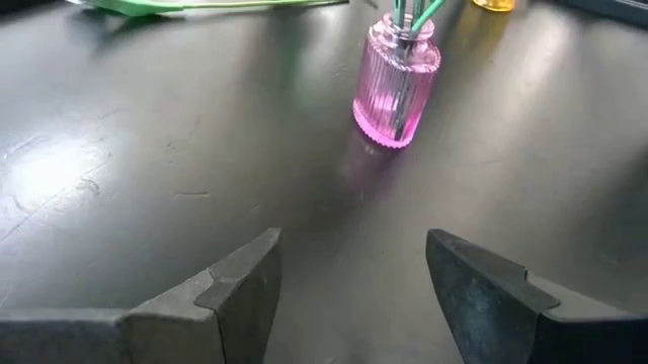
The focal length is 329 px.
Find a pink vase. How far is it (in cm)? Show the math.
Pixel: (396, 83)
Edge pixels: (373, 139), (409, 31)
Size in the image = sqrt((409 - 373)^2 + (139 - 31)^2) = 114 px
Real size: about 7.6 cm
Depth = focal length * real size / size in the image = 329 * 7.6 / 114 = 21.9 cm
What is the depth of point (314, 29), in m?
0.362
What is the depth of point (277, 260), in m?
0.096
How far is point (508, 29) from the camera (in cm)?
40.9
